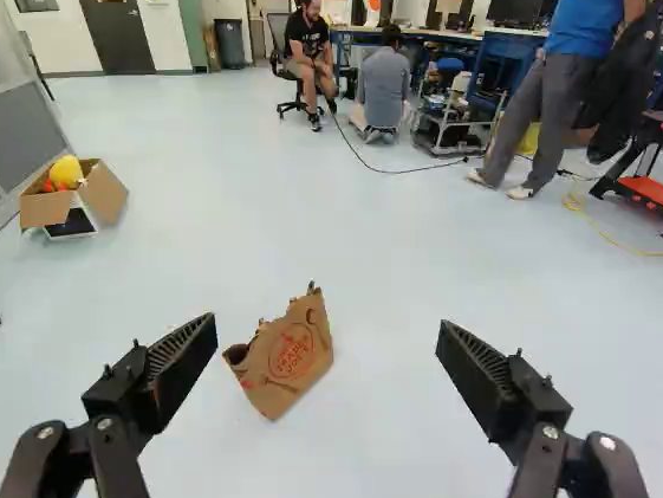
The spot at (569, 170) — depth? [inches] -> 99.8 in or so.
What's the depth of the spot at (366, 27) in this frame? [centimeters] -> 363.5 cm or so.
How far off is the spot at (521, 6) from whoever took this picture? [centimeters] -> 290.3 cm, roughly.
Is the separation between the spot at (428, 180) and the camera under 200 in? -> Yes
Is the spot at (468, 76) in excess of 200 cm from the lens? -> Yes
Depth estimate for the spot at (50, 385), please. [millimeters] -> About 926 mm from the camera.
